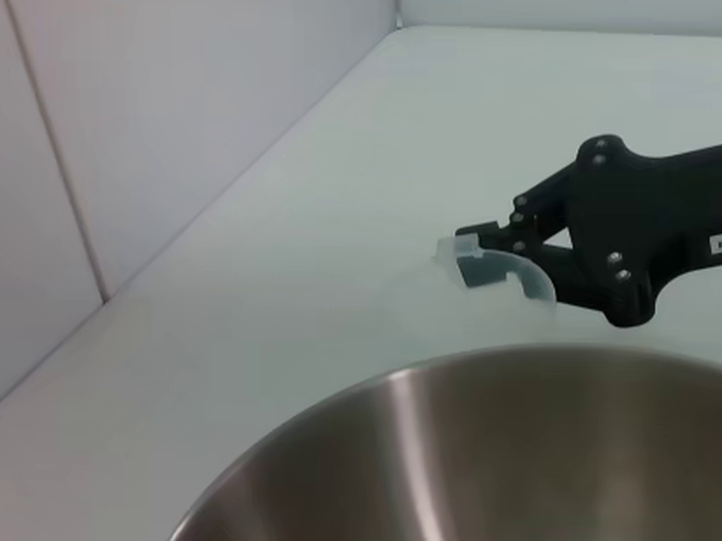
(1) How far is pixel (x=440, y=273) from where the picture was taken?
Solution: That's 55.4 cm.
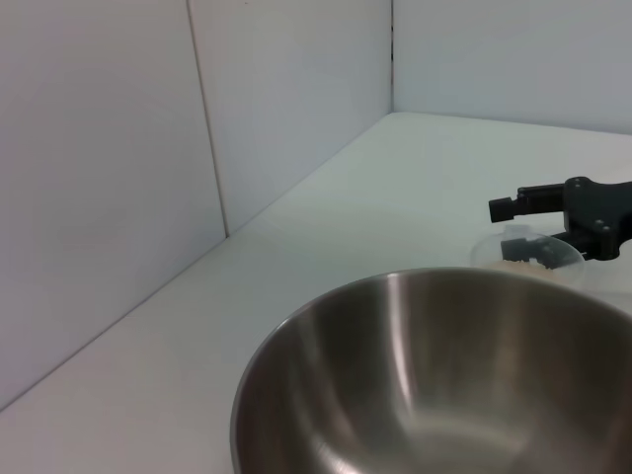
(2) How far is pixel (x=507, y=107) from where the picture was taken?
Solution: That's 79.5 cm.
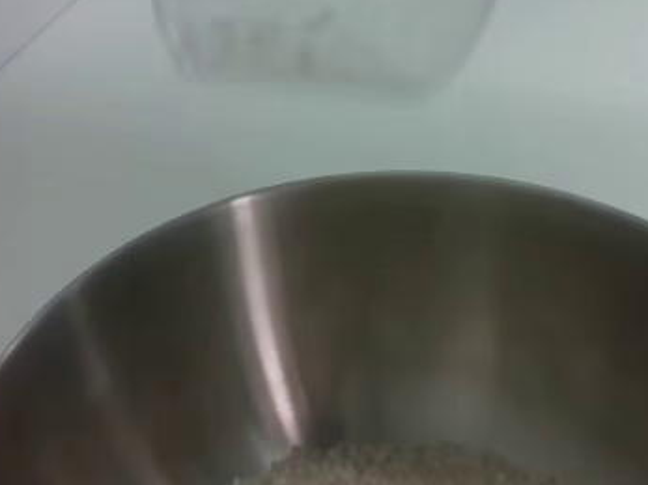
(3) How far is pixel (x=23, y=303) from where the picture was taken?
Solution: That's 45.5 cm.
